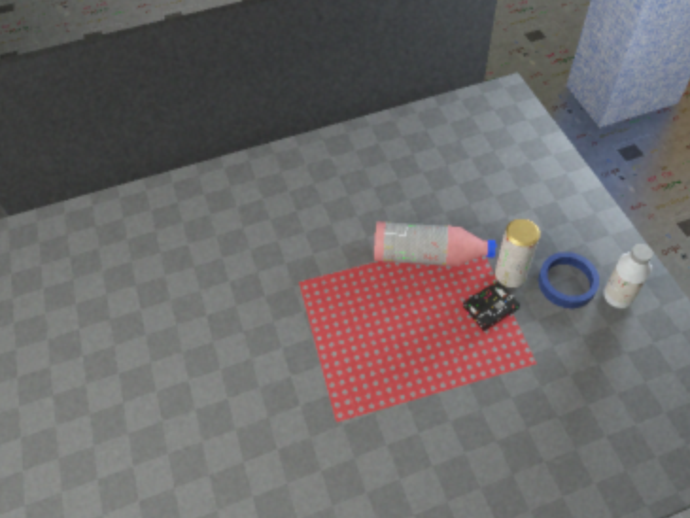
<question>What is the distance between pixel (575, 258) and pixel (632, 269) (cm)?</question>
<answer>12.3 centimeters.</answer>
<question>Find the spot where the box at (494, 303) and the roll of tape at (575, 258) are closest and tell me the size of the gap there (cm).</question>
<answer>5.3 centimeters.</answer>
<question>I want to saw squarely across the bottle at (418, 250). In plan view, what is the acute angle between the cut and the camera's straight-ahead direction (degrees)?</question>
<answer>6°.</answer>
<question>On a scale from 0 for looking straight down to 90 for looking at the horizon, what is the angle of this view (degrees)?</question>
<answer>33°.</answer>
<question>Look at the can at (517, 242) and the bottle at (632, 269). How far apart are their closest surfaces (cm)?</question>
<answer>12.9 centimeters.</answer>
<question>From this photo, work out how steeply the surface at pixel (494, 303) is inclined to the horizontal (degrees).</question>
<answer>0°.</answer>
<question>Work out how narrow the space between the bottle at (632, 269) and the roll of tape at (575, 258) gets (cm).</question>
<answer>1.3 centimeters.</answer>
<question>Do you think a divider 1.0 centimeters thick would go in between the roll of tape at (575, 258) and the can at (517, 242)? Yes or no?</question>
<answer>Yes.</answer>
